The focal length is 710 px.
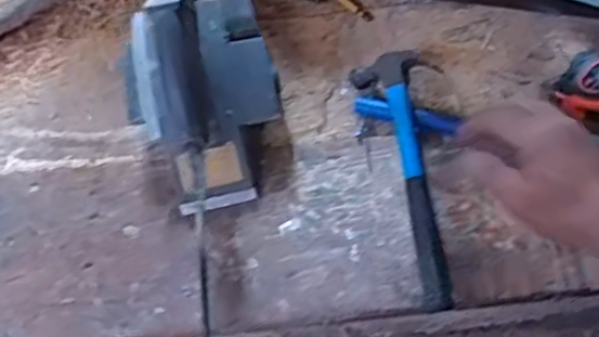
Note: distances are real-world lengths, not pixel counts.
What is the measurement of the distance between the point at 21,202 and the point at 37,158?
0.168 feet

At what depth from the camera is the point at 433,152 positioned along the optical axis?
73.8 centimetres

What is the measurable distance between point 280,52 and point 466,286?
0.33 m

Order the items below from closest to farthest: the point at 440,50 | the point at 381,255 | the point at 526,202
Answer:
the point at 526,202 → the point at 381,255 → the point at 440,50

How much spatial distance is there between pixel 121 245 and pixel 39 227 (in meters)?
0.09

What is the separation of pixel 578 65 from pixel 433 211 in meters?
0.22

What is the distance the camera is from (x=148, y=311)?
725 millimetres

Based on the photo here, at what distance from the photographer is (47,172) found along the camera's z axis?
802 millimetres

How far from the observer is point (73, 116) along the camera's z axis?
0.83m

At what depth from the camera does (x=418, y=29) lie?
2.597ft

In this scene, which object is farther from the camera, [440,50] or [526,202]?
[440,50]

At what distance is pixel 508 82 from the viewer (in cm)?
75.5

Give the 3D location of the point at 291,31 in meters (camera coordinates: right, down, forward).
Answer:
(-0.006, -0.160, 0.823)

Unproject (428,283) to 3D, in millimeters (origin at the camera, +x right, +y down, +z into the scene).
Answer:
(124, 108, 672)

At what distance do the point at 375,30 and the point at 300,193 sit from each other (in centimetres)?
21.6

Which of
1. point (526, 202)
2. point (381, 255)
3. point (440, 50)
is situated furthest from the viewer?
point (440, 50)

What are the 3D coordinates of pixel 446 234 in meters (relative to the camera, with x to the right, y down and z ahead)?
(0.149, 0.066, 0.701)

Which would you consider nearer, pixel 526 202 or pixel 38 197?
pixel 526 202

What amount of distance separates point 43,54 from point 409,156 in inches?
17.75

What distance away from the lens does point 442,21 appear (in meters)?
0.80

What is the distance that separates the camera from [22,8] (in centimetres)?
86.8

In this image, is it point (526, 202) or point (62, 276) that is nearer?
point (526, 202)

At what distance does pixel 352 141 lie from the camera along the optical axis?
760mm
